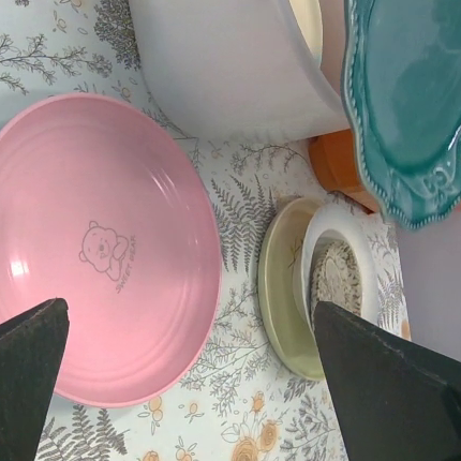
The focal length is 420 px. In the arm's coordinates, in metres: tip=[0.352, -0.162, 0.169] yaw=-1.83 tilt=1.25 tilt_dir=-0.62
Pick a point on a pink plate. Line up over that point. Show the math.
Pink plate: at (89, 211)
Where the gripper would land: (9, 325)
Gap right in the image ≈ 0.038 m
Gap up in the image ≈ 0.076 m
Image right, in the arm's axes = (cos(yaw), sin(yaw)) = (cos(-1.83), sin(-1.83)) = (-0.256, -0.967)
Image up, in the arm's axes = (-sin(yaw), cos(yaw)) = (0.967, -0.256)
Move = gap right × image right + gap up × image up = 0.038 × (-0.256, -0.967) + 0.076 × (0.967, -0.256) = (0.064, -0.056) m
New position = tip + move = (0.352, -0.162) + (0.064, -0.056) = (0.416, -0.218) m
Length of the move = √(0.064² + (-0.056)²) = 0.085 m
Already lined up (within 0.02 m)? 0.085 ≥ 0.02, so no
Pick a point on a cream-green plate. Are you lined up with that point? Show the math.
Cream-green plate: at (290, 335)
Where the gripper would land: (9, 325)
Gap right in the image ≈ 0.291 m
Gap up in the image ≈ 0.002 m
Image right, in the arm's axes = (cos(yaw), sin(yaw)) = (cos(-1.83), sin(-1.83)) = (-0.256, -0.967)
Image up, in the arm's axes = (-sin(yaw), cos(yaw)) = (0.967, -0.256)
Move = gap right × image right + gap up × image up = 0.291 × (-0.256, -0.967) + 0.002 × (0.967, -0.256) = (-0.073, -0.282) m
New position = tip + move = (0.352, -0.162) + (-0.073, -0.282) = (0.279, -0.444) m
Length of the move = √((-0.073)² + (-0.282)²) = 0.291 m
Lined up (within 0.02 m)? 0.291 ≥ 0.02, so no
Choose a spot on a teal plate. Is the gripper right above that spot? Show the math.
Teal plate: at (425, 120)
Where the gripper would land: (9, 325)
Gap right in the image ≈ 0.167 m
Gap up in the image ≈ 0.128 m
Image right, in the arm's axes = (cos(yaw), sin(yaw)) = (cos(-1.83), sin(-1.83)) = (-0.256, -0.967)
Image up, in the arm's axes = (-sin(yaw), cos(yaw)) = (0.967, -0.256)
Move = gap right × image right + gap up × image up = 0.167 × (-0.256, -0.967) + 0.128 × (0.967, -0.256) = (0.081, -0.194) m
New position = tip + move = (0.352, -0.162) + (0.081, -0.194) = (0.433, -0.356) m
Length of the move = √(0.081² + (-0.194)²) = 0.210 m
Lined up (within 0.02 m)? 0.210 ≥ 0.02, so no
